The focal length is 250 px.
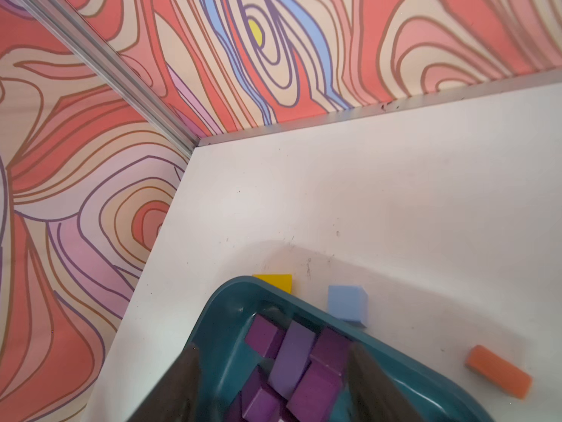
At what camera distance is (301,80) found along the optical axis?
38.7cm

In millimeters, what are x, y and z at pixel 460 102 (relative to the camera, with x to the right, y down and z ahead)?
(211, -119, 309)

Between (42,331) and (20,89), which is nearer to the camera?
(20,89)

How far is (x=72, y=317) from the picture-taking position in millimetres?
403

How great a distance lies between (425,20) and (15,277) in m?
0.612

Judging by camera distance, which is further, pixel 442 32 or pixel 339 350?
pixel 442 32

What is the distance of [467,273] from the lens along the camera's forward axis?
0.231 meters

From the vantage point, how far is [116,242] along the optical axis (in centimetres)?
46.0

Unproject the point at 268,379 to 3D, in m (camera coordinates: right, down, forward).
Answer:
(-0.013, 0.154, 0.247)

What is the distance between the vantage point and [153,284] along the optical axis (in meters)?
0.411

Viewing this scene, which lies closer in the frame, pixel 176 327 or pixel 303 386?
pixel 303 386

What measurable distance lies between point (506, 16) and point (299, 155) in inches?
10.15

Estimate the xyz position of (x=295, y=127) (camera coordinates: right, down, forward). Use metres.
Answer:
(0.023, -0.135, 0.444)

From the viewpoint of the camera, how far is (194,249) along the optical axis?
40.5 cm

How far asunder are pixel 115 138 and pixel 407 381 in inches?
21.33

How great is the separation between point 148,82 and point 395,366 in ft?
1.812

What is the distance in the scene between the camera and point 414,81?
1.139 feet

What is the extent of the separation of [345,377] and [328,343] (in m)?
0.036

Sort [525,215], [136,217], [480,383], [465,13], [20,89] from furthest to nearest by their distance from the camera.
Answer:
[136,217]
[20,89]
[465,13]
[525,215]
[480,383]

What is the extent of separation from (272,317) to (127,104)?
17.96 inches

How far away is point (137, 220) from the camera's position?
0.494m

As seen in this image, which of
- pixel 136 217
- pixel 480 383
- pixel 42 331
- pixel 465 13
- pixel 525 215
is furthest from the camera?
pixel 136 217

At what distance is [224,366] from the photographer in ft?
0.944
